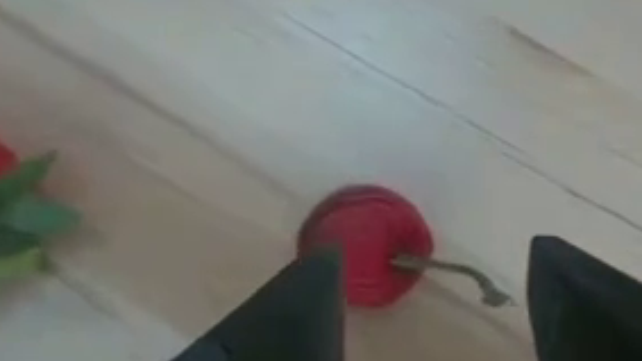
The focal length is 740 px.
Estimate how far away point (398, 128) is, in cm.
15.0
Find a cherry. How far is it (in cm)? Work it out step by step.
Position in the image: (359, 246)
Endpoints: (360, 308), (431, 235)
Span in pixels = sqrt((431 - 360)**2 + (308 - 235)**2) = 102 px
True span ~ 1.9 cm
Distance from the camera = focal length * true span / span in pixels = 740 * 1.9 / 102 = 13.8 cm
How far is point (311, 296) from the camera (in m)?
0.08
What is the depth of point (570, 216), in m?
0.15
